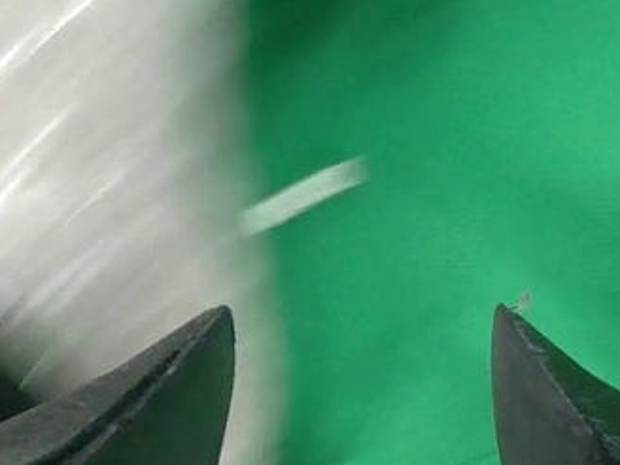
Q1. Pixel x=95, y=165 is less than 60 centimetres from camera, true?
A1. Yes.

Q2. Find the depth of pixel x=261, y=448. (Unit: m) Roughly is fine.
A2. 0.33 metres.

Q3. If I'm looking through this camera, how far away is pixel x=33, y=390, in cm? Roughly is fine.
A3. 39 centimetres.

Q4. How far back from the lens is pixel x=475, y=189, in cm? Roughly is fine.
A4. 27 centimetres.

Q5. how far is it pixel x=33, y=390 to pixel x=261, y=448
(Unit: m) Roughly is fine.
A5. 0.13 metres.

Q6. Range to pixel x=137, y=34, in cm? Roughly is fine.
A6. 34 centimetres.

